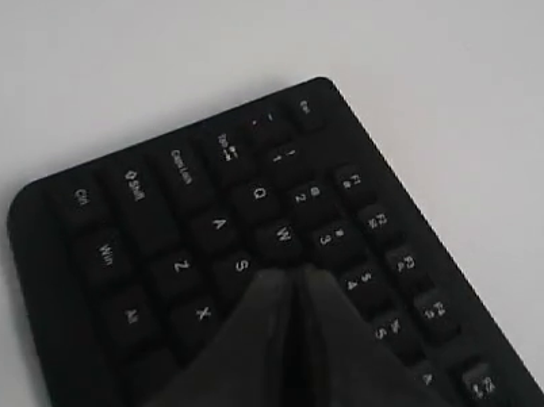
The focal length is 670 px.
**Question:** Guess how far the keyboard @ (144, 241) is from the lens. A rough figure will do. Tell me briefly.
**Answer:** 24 centimeters from the camera.

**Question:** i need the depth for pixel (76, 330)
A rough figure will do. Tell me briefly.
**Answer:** Approximately 22 centimeters.

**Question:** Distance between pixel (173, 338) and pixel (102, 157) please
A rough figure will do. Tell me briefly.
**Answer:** Just about 8 centimeters.

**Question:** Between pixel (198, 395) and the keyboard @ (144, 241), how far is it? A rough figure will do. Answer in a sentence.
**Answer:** They're about 17 centimeters apart.

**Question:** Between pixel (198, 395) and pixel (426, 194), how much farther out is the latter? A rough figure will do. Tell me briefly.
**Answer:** About 21 centimeters further away.

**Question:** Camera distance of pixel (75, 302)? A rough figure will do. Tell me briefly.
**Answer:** Depth: 23 centimeters.

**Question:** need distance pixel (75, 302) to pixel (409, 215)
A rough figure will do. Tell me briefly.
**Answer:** About 12 centimeters.

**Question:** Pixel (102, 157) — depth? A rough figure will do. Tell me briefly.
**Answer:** 26 centimeters, roughly.

